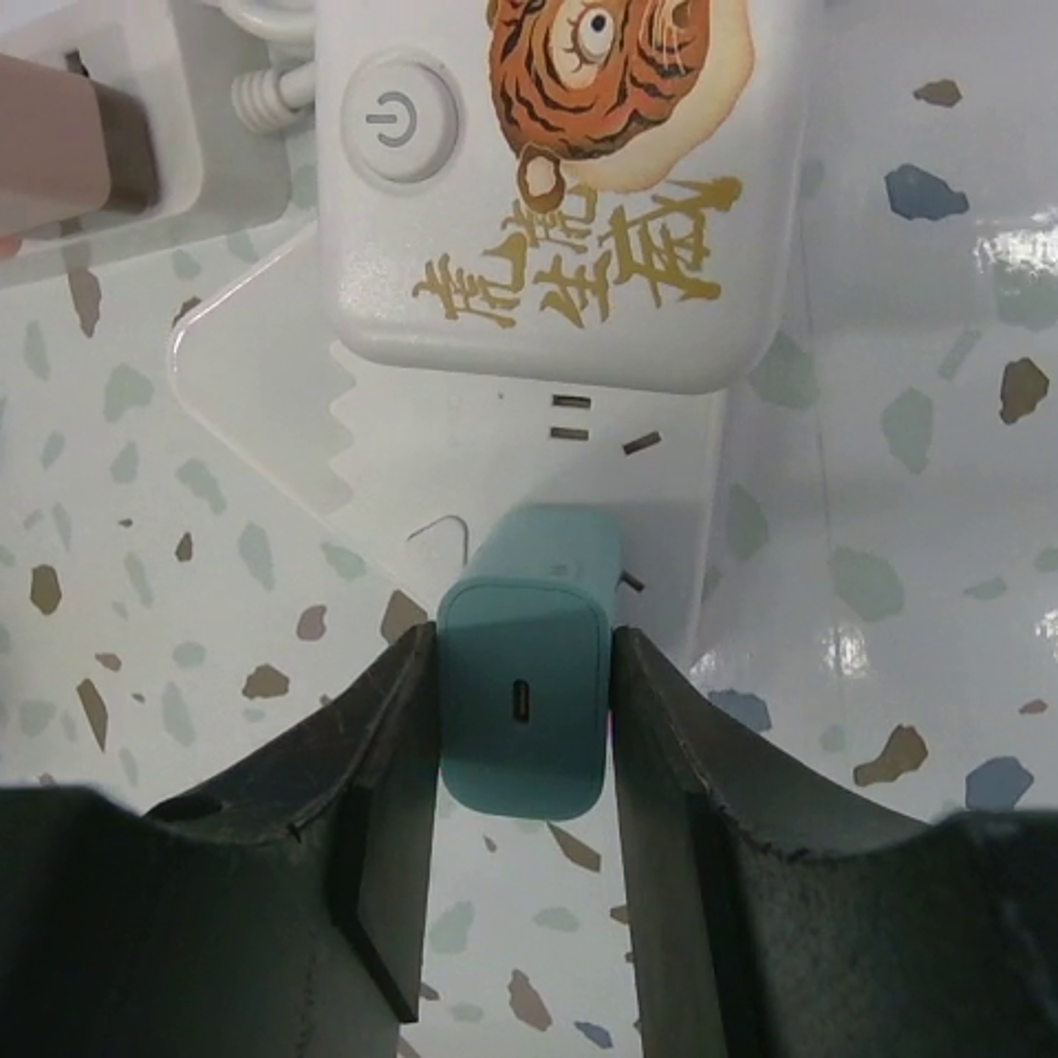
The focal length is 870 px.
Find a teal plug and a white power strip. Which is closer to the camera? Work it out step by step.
Teal plug: pixel (530, 611), depth ≈ 13.0 cm
White power strip: pixel (173, 54), depth ≈ 18.4 cm
Depths: 13.0 < 18.4
Answer: teal plug
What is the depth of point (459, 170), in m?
0.116
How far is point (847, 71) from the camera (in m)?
0.167
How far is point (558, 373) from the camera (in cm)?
12.5
